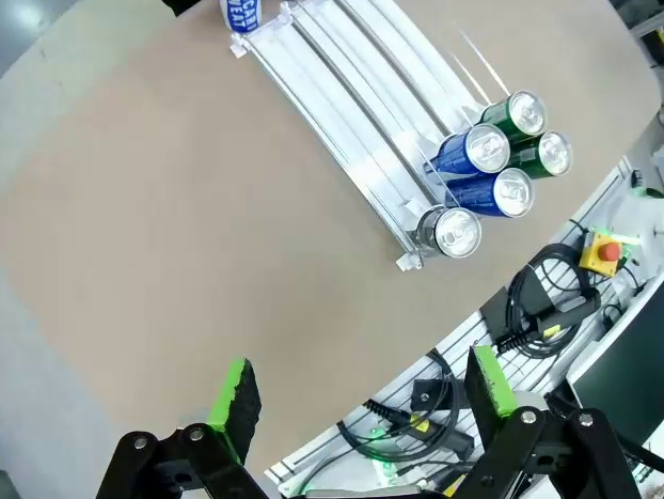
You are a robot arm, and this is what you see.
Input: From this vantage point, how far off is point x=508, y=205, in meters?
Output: 0.372 meters
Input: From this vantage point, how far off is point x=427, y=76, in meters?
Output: 0.492 meters
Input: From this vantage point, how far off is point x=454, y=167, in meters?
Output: 0.405 meters
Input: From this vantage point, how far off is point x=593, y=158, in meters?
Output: 0.538 meters
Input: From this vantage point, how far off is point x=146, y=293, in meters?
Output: 0.476 meters
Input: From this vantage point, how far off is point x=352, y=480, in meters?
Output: 0.599 meters
